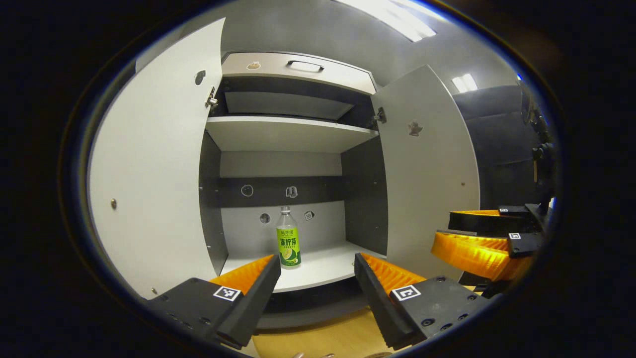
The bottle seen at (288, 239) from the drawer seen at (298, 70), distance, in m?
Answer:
About 0.574 m.
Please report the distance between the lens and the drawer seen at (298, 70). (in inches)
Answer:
About 14.6 in.
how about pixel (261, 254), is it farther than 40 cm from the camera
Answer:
Yes.
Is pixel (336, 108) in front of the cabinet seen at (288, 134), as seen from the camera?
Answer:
No.
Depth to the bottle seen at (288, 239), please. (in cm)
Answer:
About 42.4 cm.
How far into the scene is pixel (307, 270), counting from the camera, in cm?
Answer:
About 40.4 cm.
